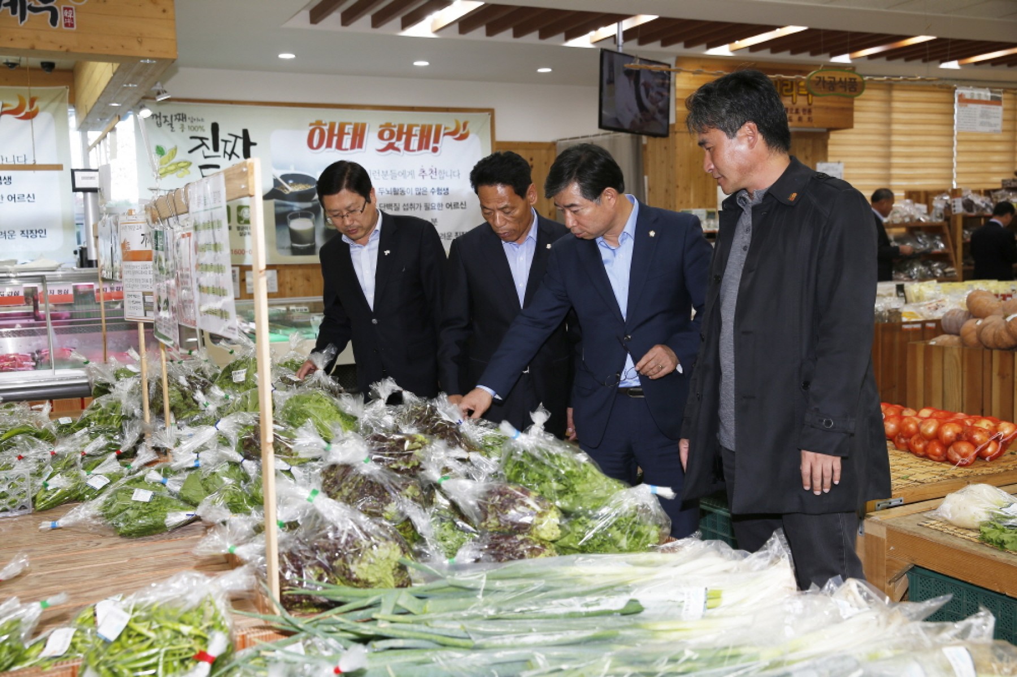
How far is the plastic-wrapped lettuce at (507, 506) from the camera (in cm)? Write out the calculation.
Edge pixels: (443, 491), (559, 510)
Physical size: about 23.4 cm
Size in pixels = sqrt((559 - 443)^2 + (510 - 491)^2) = 118 px
Focal length: about 860 px
Depth = focal length * physical size / size in pixels = 860 * 23.4 / 118 = 170.5 cm
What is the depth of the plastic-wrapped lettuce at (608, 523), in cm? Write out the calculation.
Edge pixels: (563, 524), (670, 519)
Physical size: about 21.4 cm
Size in pixels = sqrt((670 - 563)^2 + (524 - 519)^2) = 107 px
Depth = focal length * physical size / size in pixels = 860 * 21.4 / 107 = 172.0 cm
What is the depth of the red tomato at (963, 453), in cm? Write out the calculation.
Edge pixels: (946, 455), (977, 455)
Physical size: about 12.8 cm
Size in pixels = 977 - 946 = 31 px
Depth = focal length * physical size / size in pixels = 860 * 12.8 / 31 = 355.1 cm
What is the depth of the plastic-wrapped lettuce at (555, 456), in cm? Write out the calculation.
Edge pixels: (515, 433), (597, 509)
Physical size: about 23.7 cm
Size in pixels = sqrt((597 - 515)^2 + (509 - 433)^2) = 112 px
Depth = focal length * physical size / size in pixels = 860 * 23.7 / 112 = 182.0 cm
